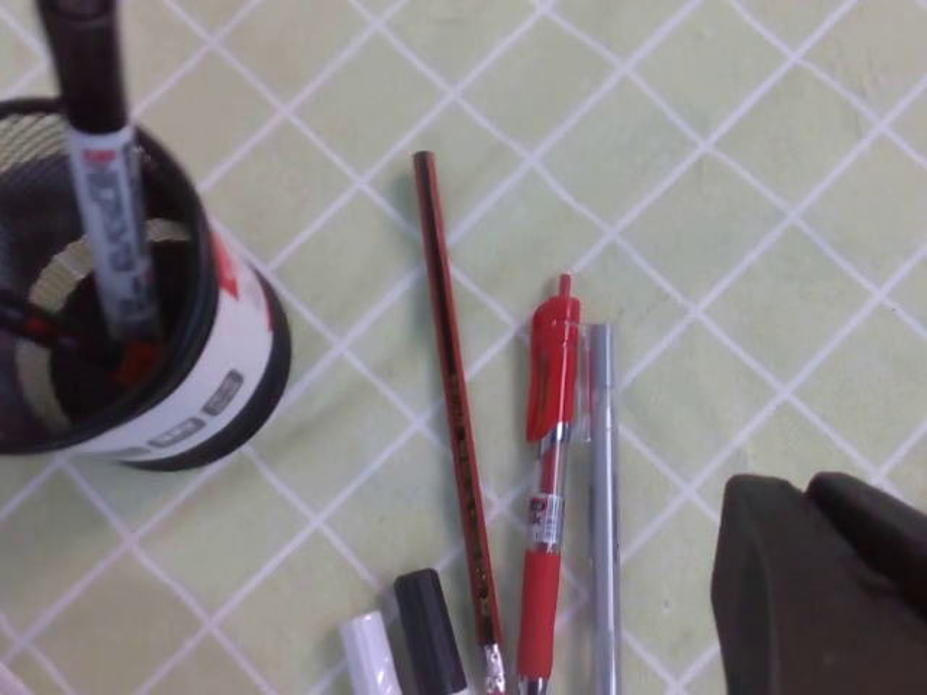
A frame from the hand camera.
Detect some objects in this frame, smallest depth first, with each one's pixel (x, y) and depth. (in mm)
1. white marker: [81, 35]; 172 mm
2. black cap marker: [438, 669]; 270 mm
3. black mesh pen holder: [52, 398]; 276 mm
4. red black striped pencil: [459, 426]; 290 mm
5. silver pen: [601, 354]; 291 mm
6. red pen: [555, 325]; 295 mm

